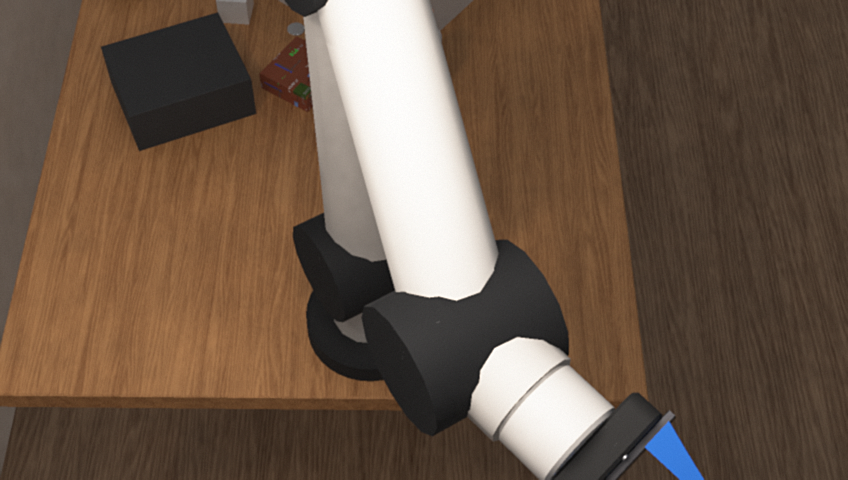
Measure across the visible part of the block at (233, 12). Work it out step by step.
Physical size ~ 4.4 cm
Edges: (218, 12), (251, 12)
Size in pixels = 251 - 218 = 33 px
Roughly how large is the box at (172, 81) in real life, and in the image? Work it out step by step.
Physical size ~ 15.5 cm
Edges: (118, 99), (241, 60)
Size in pixels = sqrt((241 - 118)**2 + (99 - 60)**2) = 129 px
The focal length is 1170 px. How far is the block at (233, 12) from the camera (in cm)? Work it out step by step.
Depth = focal length * physical size / size in pixels = 1170 * 4.4 / 33 = 156.0 cm
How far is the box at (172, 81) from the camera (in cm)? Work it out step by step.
Depth = focal length * physical size / size in pixels = 1170 * 15.5 / 129 = 140.6 cm
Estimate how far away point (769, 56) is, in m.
2.611
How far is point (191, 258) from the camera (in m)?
1.348
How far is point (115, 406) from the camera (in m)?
1.266
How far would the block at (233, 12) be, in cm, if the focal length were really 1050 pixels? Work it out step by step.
Depth = focal length * physical size / size in pixels = 1050 * 4.4 / 33 = 140.0 cm
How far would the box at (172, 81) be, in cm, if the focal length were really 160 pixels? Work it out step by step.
Depth = focal length * physical size / size in pixels = 160 * 15.5 / 129 = 19.2 cm
